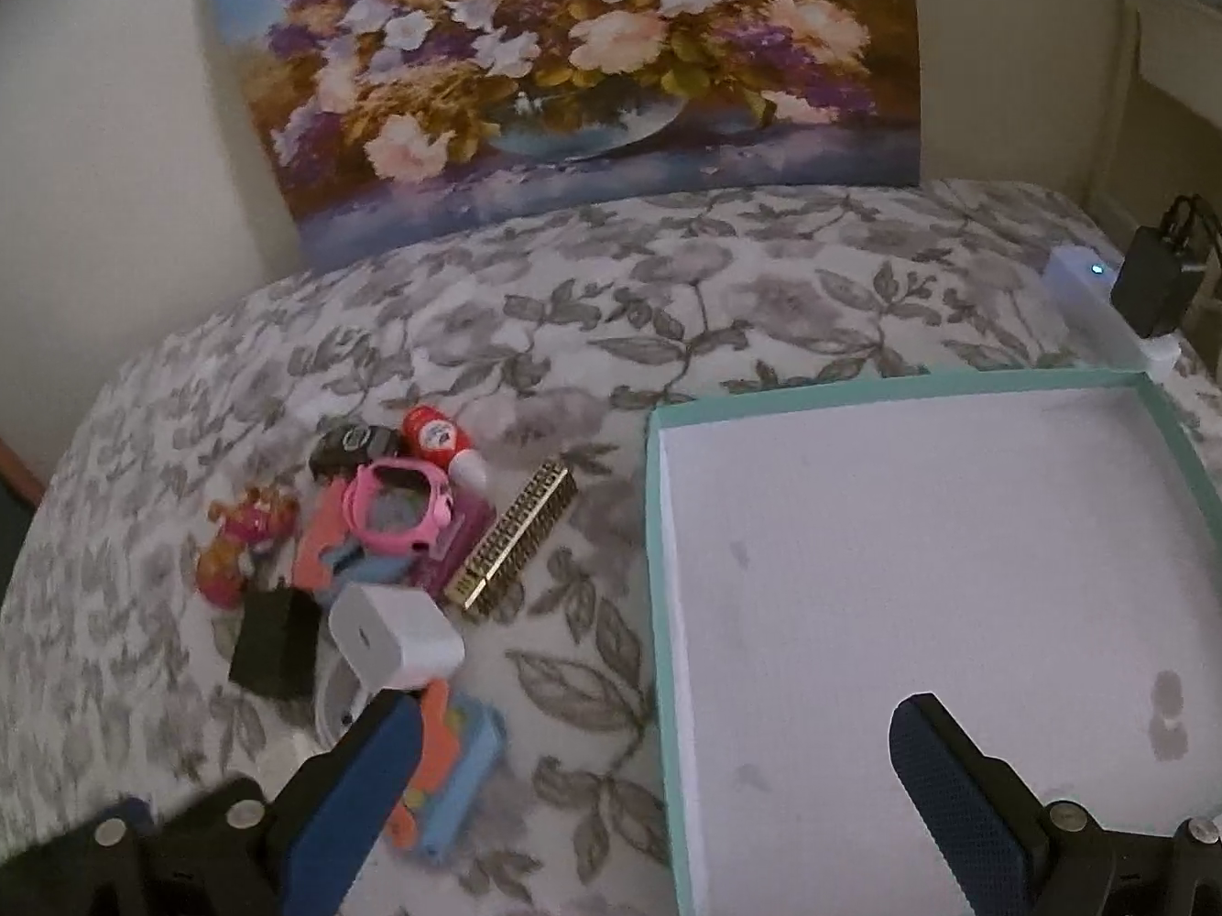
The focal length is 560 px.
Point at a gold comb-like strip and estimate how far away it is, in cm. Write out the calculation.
Pixel: (518, 539)
Edges: (458, 608), (567, 465)
Size in pixels = √((567 - 458)² + (608 - 465)²) = 180 px
Real size ≈ 8.1 cm
Depth = focal length · real size / size in pixels = 560 · 8.1 / 180 = 25.2 cm
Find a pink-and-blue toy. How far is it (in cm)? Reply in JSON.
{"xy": [450, 778], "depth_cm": 18.9}
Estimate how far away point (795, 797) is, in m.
0.183
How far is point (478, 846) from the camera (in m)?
0.191
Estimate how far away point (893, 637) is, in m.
0.206
